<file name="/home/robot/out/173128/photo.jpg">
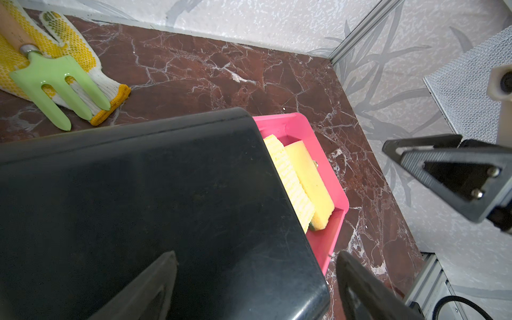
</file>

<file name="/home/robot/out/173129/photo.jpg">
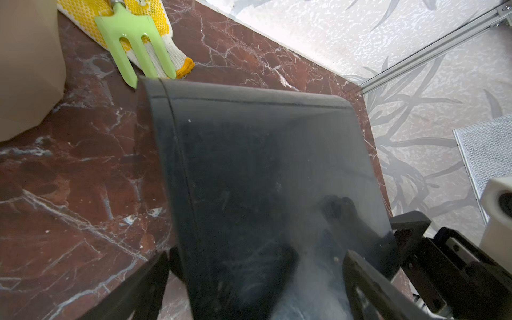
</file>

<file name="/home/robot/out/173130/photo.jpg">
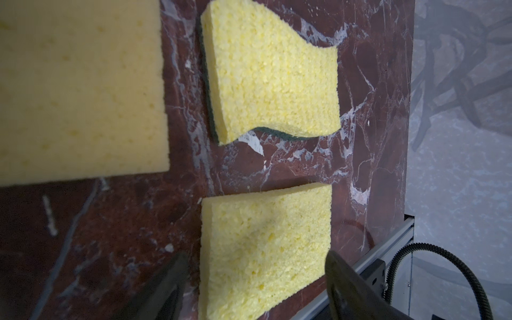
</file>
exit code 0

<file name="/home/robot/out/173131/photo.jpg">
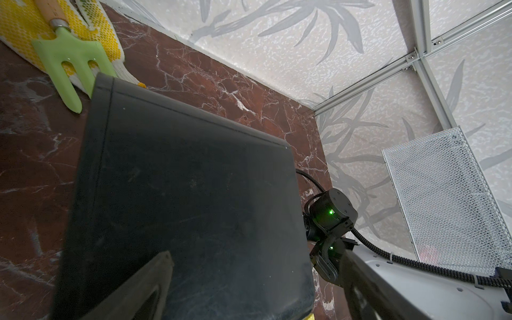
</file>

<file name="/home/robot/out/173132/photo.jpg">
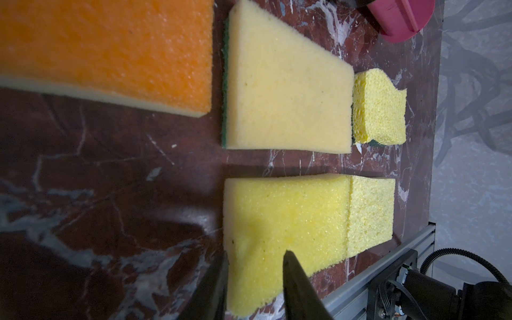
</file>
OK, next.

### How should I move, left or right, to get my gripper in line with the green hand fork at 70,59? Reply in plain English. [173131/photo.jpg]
Compared with the jaws, the green hand fork at 70,59 is off to the left.

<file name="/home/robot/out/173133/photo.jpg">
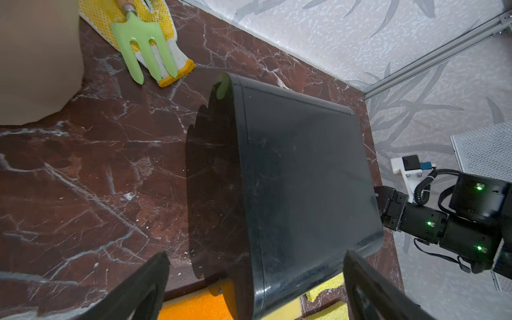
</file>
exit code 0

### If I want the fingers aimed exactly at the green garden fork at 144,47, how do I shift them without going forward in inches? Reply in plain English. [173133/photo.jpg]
Centering the claw on the green garden fork at 144,47 means moving it 6.9 inches to the left and 4.3 inches up.

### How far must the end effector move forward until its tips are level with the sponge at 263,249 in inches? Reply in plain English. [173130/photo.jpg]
The gripper's remaining advance to be level with the sponge at 263,249 is 0.7 inches.

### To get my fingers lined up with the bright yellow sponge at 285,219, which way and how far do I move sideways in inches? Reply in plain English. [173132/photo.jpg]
Measured left/right from the fingertips, the bright yellow sponge at 285,219 sits 0.8 inches to the right.

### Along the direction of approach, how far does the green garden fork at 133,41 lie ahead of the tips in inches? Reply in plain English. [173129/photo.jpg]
Along the tool axis, the green garden fork at 133,41 sits beyond the tool tip by 8.8 inches.

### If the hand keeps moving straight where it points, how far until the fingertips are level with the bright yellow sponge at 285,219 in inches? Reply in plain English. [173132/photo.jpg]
Looking down the gripper's axis, the fingertips are behind the bright yellow sponge at 285,219 by 1.0 inches.

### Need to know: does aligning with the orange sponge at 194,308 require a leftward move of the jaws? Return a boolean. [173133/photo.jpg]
true

